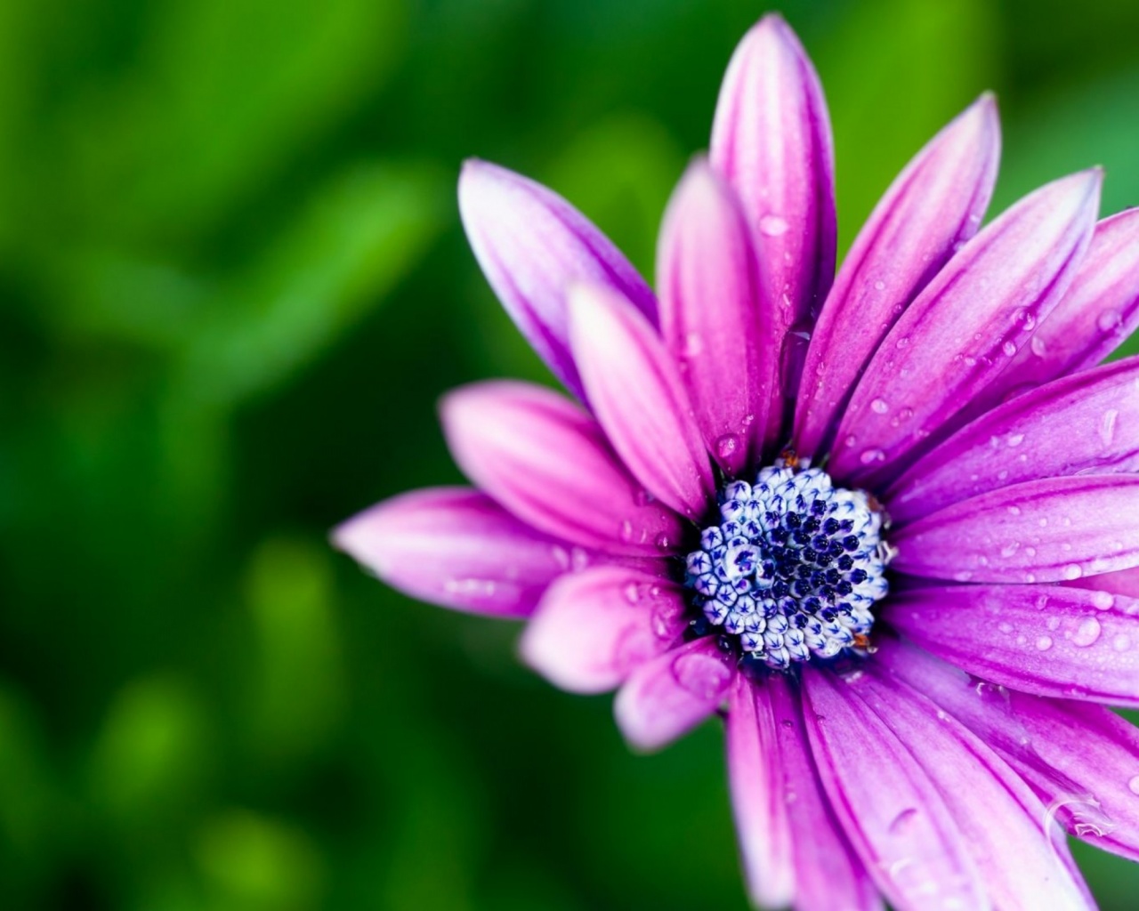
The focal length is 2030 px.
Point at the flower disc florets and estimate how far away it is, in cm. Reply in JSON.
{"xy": [790, 568], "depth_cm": 13.5}
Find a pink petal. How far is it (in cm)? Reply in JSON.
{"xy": [779, 182], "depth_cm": 11.9}
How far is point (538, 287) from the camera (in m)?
0.115
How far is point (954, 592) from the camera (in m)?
0.129
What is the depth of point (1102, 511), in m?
0.121
